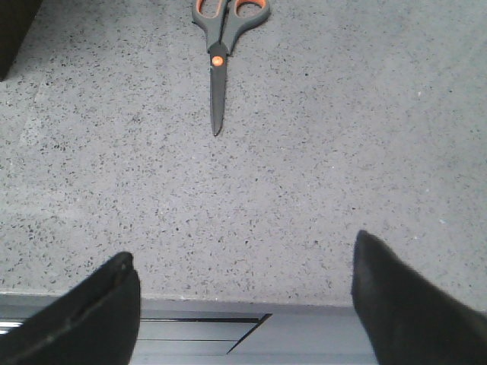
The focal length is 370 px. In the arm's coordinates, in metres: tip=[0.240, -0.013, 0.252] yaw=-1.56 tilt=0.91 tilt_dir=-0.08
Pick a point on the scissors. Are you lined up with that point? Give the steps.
Scissors: pixel (221, 57)
Going straight down, the gripper lands at: (227, 342)
Error right in the image: about -0.007 m
Error up in the image: about 0.247 m
Image right, in the arm's axes = (cos(yaw), sin(yaw)) = (cos(-1.56), sin(-1.56)) = (0.011, -1.000)
Image up, in the arm's axes = (-sin(yaw), cos(yaw)) = (1.000, 0.011)
Move = error right * image right + error up * image up = -0.007 * (0.011, -1.000) + 0.247 * (1.000, 0.011) = (0.247, 0.010) m
Goal = tip + move = (0.240, -0.013) + (0.247, 0.010) = (0.487, -0.003) m
Distance to move = sqrt(0.247^2 + 0.010^2) = 0.247 m
Lined up (within 0.02 m)? 0.247 >= 0.02, so no
